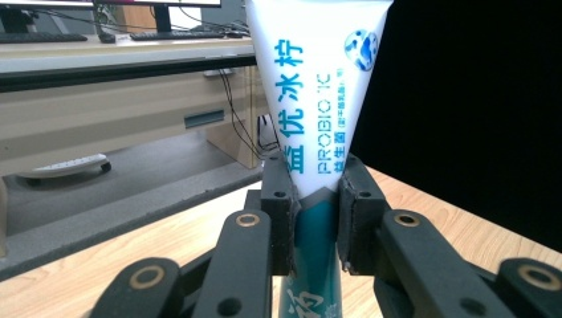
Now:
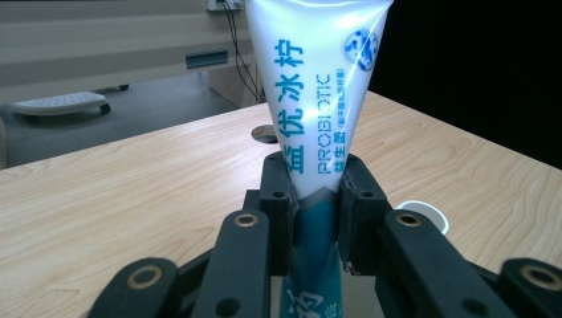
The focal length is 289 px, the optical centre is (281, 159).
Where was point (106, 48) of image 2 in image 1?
[110, 116]
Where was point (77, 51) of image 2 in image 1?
[83, 120]
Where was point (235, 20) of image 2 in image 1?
[229, 82]
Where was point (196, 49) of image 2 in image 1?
[194, 110]
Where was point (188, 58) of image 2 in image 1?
[187, 119]
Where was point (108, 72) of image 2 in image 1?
[110, 137]
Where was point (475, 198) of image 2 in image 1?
hidden
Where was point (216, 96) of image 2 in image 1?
[214, 148]
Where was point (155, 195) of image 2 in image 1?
hidden
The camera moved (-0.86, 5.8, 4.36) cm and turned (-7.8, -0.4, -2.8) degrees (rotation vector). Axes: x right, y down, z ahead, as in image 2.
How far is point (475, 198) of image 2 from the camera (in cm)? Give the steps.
In image 1: hidden, so can't triangulate
Depth ≈ 29.7 cm
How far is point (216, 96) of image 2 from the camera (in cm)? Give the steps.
In image 1: (214, 148)
Lens distortion: small
Corrected for the turn = (214, 148) rotated by (7.8, 0.4, 2.8) degrees = (217, 105)
Disparity in y = 105 - 96 = 9 px, too small to triangulate
Depth ≈ 187.5 cm
